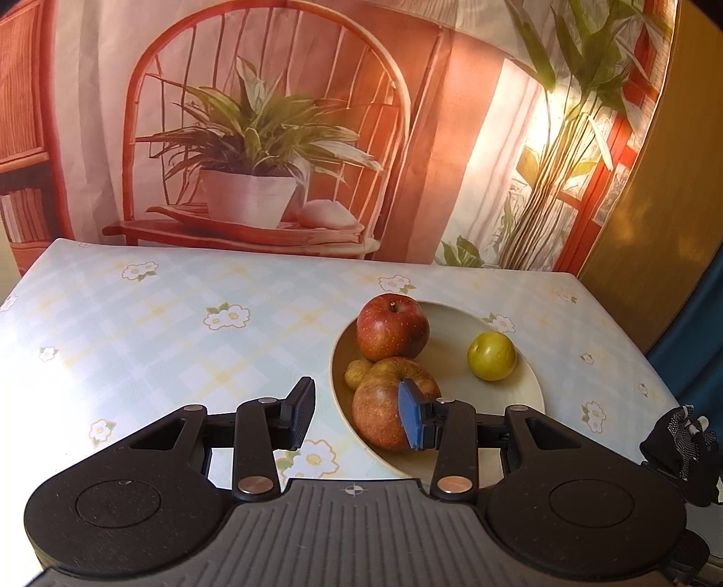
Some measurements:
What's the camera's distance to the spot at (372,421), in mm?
I'd estimate 209 mm.
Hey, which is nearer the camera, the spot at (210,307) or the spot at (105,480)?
That would be the spot at (105,480).
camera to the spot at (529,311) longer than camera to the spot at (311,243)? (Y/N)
N
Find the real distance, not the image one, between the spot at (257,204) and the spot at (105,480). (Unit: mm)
Approximately 463 mm.
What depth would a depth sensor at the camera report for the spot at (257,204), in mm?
I'd estimate 466 mm.
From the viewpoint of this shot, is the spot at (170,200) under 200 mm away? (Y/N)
N
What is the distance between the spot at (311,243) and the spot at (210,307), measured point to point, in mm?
approx 239 mm
